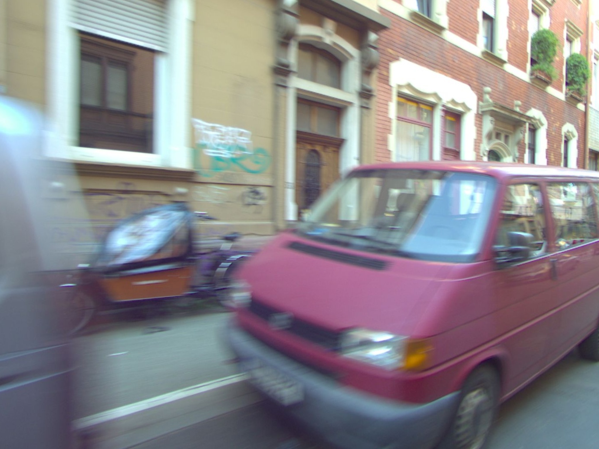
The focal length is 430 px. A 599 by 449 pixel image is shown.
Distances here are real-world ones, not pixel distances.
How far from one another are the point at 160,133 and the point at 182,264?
1.82 metres

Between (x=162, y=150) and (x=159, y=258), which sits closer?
(x=159, y=258)

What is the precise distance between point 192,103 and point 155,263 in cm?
213

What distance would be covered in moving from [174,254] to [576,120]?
15989mm

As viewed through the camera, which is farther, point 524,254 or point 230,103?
point 230,103

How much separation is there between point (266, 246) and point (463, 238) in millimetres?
1439

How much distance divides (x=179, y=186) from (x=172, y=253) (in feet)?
2.72

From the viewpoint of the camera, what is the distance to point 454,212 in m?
4.01

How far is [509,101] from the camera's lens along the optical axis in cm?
1170

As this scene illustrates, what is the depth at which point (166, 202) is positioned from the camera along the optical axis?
5105mm

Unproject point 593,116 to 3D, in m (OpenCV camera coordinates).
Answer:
(10.95, -3.91, 16.21)

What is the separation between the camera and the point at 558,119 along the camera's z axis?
14181 millimetres

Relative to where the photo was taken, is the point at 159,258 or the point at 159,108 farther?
the point at 159,108

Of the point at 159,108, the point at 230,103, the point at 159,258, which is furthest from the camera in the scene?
the point at 230,103

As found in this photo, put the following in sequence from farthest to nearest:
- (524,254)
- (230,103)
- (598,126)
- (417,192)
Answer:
(598,126)
(230,103)
(417,192)
(524,254)

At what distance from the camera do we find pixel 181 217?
4825 millimetres

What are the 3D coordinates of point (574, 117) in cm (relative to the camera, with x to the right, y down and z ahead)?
(961, -363, 1520)

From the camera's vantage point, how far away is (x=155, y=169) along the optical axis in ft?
16.7

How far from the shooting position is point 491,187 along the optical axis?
9.72 ft

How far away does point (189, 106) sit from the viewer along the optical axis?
547 centimetres

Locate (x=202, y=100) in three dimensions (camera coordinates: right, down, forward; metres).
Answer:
(-1.29, -1.56, 5.57)

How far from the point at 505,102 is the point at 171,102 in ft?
28.3

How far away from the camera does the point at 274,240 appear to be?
11.1 ft
